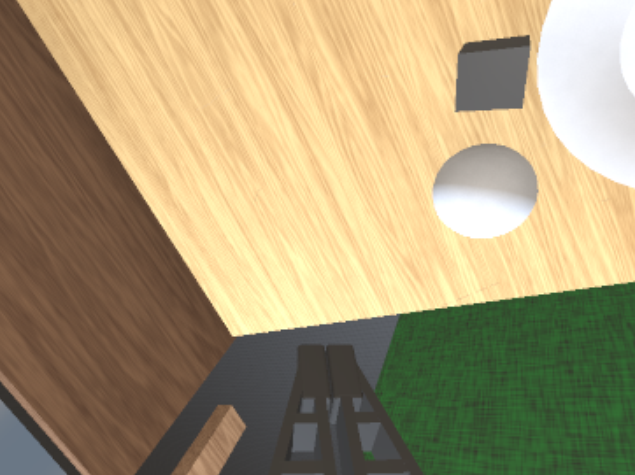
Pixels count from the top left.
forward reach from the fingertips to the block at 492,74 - 178 millimetres
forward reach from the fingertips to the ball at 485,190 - 148 millimetres
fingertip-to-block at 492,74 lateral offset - right by 119 millimetres
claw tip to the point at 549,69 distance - 251 millimetres
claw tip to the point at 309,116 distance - 274 millimetres
